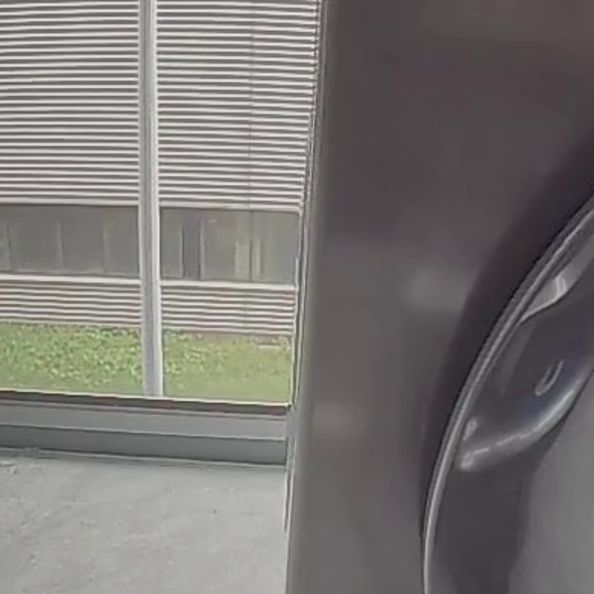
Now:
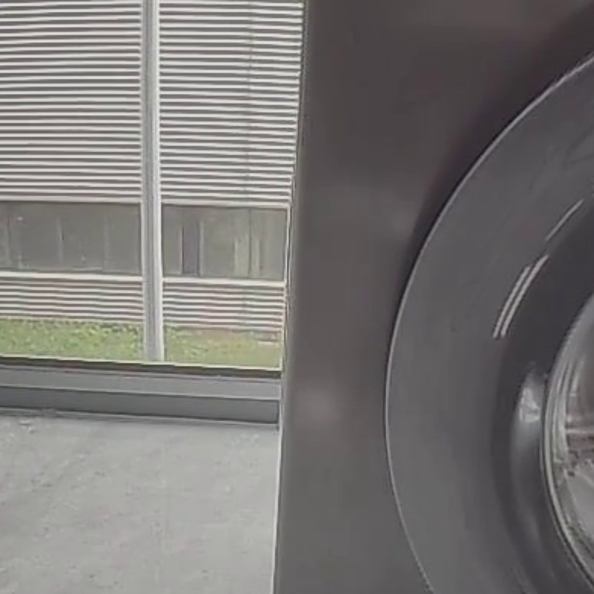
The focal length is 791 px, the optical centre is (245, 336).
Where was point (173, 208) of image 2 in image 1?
[173, 211]
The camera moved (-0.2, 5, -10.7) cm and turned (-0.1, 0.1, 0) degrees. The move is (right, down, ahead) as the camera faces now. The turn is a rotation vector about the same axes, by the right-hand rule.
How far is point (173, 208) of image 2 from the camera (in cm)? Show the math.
Match in image 1: (173, 211)
Lens distortion: small
Without the rotation = (173, 211) rotated by (0.1, -0.1, 0) degrees = (172, 210)
Disparity in y = 210 - 208 = 2 px, too small to triangulate
Depth: about 121.3 cm
